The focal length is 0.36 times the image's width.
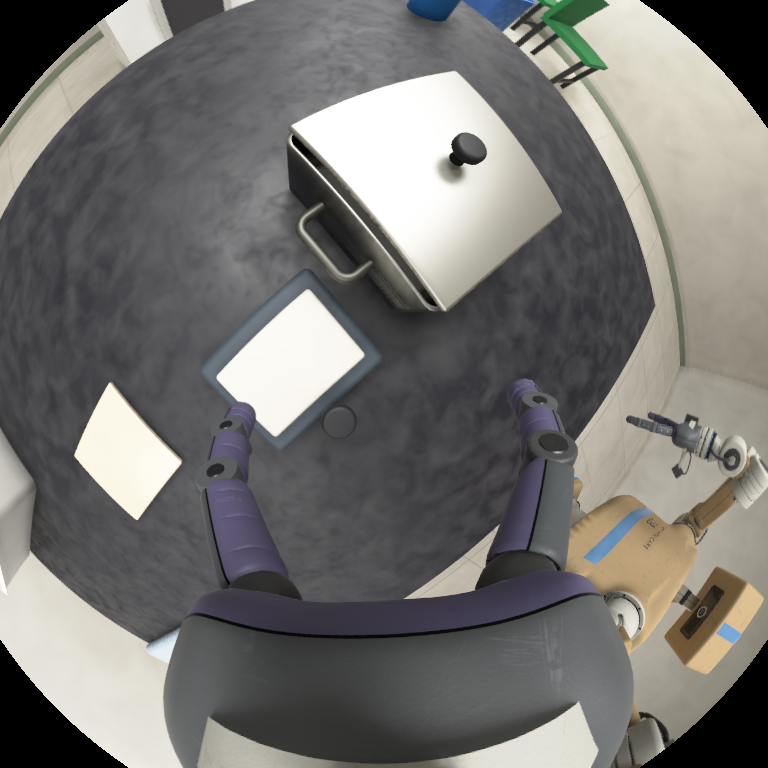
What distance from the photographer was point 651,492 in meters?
1.836

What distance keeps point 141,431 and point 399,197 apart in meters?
0.371

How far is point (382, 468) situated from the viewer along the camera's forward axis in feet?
1.157

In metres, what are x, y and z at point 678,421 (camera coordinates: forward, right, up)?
(2.006, 3.619, -0.461)

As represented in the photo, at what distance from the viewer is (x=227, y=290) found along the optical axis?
252 millimetres

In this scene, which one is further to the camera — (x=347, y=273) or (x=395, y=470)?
(x=395, y=470)

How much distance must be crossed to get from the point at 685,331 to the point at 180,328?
15.030 feet

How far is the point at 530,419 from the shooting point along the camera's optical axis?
0.327 ft

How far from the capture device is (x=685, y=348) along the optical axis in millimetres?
2152

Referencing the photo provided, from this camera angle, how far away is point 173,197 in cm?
20.1

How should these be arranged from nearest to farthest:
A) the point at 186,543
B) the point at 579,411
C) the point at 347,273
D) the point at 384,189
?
the point at 384,189 < the point at 347,273 < the point at 186,543 < the point at 579,411

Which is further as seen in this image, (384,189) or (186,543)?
(186,543)

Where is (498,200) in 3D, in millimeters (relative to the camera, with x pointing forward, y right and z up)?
(199, 104, 167)

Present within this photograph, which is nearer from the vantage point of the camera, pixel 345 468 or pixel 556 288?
pixel 345 468

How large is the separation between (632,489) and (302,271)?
3602 millimetres

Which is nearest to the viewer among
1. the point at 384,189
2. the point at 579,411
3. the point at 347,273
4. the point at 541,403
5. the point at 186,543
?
the point at 541,403

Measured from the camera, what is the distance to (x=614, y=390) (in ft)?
5.660

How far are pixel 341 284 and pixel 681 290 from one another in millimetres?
4055

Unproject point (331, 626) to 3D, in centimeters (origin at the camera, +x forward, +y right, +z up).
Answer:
(3.0, -0.8, -3.6)

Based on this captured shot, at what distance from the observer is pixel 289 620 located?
0.031 m

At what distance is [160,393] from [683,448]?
0.833 m

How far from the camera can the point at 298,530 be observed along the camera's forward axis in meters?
0.341

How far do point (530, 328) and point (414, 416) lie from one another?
0.220m
